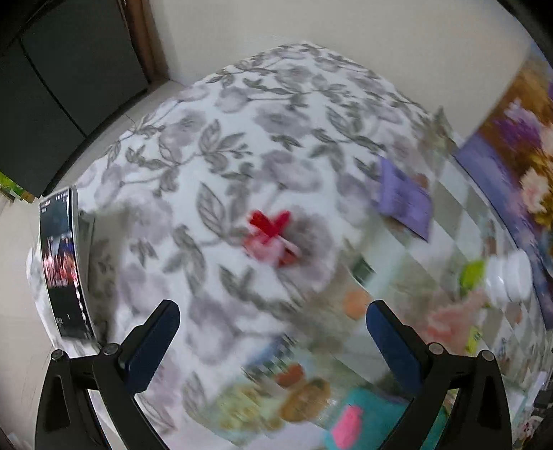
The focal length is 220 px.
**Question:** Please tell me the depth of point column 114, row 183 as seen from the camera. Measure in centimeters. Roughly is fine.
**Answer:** Around 22 cm.

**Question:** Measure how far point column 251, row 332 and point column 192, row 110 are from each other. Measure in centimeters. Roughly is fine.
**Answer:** roughly 28 cm

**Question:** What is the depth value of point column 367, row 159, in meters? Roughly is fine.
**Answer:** Somewhere near 0.25 m.

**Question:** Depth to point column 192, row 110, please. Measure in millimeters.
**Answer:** Looks like 260 mm.

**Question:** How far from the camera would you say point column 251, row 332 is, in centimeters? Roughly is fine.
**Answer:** Looks like 17 cm.

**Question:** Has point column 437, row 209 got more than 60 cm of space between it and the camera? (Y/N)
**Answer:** N.

